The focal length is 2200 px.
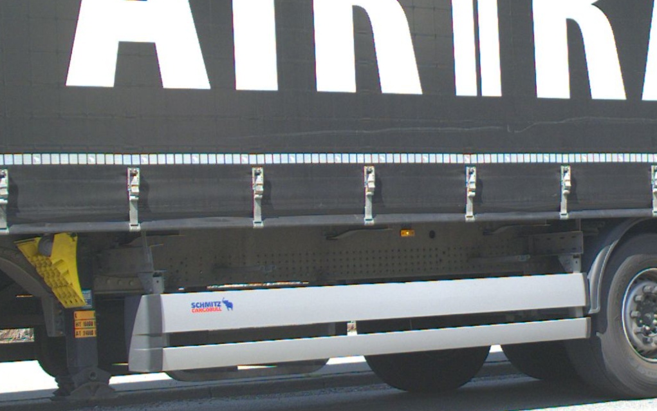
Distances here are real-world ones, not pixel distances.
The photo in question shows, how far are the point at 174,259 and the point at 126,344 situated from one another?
1.13 meters

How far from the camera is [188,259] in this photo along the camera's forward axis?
1226 cm

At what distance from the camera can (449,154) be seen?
1276 centimetres

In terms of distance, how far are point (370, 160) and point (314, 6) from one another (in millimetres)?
915

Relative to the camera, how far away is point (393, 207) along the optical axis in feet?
40.6

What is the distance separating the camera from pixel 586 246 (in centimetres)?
1357

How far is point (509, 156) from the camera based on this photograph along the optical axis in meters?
13.0

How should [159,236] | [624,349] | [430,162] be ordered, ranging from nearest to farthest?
[159,236] < [430,162] < [624,349]

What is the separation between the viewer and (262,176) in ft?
38.6

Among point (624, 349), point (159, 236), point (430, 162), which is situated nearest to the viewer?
point (159, 236)

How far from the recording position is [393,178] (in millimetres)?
12290

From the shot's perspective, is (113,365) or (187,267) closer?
(187,267)

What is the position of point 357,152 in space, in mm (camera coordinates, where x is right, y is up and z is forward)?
(163, 290, 12271)

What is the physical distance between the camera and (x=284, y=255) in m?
12.6

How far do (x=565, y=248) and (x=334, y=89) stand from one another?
7.47 ft

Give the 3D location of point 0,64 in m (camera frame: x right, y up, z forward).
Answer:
(-1.61, 0.69, 10.88)

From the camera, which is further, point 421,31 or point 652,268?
point 652,268

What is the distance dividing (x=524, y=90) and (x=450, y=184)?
784mm

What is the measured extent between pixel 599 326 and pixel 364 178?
2.14 meters

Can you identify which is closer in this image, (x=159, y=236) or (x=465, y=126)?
(x=159, y=236)

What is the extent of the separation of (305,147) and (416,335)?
3634mm

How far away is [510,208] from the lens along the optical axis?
13.2m

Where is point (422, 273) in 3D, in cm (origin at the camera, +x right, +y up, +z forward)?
(57, -41, 1334)
